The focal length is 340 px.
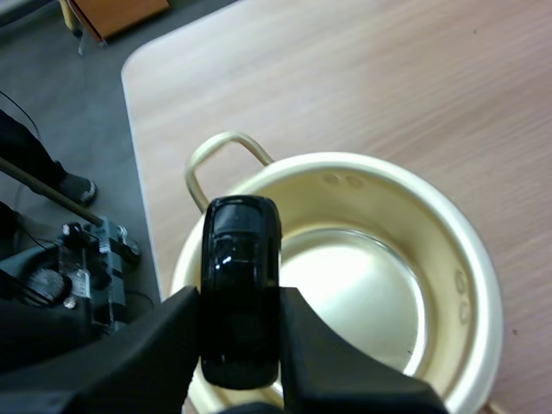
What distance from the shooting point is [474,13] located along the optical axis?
32.8 cm

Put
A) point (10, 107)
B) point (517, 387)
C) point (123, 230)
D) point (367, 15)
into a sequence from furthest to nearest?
1. point (10, 107)
2. point (123, 230)
3. point (367, 15)
4. point (517, 387)

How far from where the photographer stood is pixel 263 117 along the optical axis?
0.329 meters

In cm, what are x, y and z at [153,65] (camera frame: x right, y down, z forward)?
(-15.6, -18.2, 41.5)

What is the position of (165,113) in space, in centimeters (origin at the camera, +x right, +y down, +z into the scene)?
(-12.5, -10.7, 36.7)

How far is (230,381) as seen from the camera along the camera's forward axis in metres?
0.114

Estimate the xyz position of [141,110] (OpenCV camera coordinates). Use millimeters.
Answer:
(-156, -114, 380)

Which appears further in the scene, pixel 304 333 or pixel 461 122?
pixel 461 122

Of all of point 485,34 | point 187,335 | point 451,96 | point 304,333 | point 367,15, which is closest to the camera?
point 304,333

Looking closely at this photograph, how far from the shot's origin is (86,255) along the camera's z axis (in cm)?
109.7

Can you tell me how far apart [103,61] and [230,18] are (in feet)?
5.371

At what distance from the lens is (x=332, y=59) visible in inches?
13.57

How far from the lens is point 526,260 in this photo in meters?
0.217

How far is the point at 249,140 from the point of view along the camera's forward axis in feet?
1.001

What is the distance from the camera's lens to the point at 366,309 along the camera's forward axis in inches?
8.65

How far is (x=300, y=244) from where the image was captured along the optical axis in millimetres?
248

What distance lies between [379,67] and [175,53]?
0.250 m

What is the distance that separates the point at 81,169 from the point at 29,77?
0.876 m

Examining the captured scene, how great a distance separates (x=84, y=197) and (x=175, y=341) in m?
1.417

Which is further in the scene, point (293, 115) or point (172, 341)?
point (293, 115)

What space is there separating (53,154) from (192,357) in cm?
172.0

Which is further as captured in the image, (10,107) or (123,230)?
(10,107)

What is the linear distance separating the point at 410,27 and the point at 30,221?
1.571 metres
